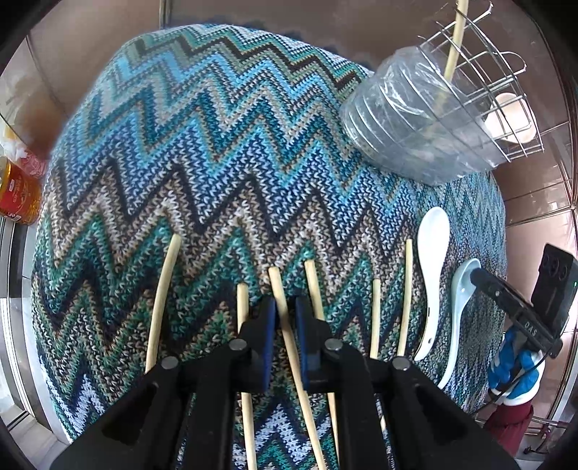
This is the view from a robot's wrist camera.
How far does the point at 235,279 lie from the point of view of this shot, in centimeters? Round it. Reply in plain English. Along the camera's viewing axis, the point at 235,279 is 12 centimeters out.
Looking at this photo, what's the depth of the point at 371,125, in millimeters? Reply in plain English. From where the picture was taken, the point at 371,125 is about 130 millimeters away.
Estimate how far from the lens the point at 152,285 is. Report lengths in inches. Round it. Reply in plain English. From the lens, the point at 152,285 is about 4 inches away.
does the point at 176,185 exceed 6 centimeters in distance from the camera yes
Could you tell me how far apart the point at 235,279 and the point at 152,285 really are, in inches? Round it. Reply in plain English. As the crow flies, the point at 235,279 to the point at 152,285 is 2 inches.
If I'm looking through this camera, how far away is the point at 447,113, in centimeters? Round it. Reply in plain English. The point at 447,113 appears at a camera distance of 8 centimeters.
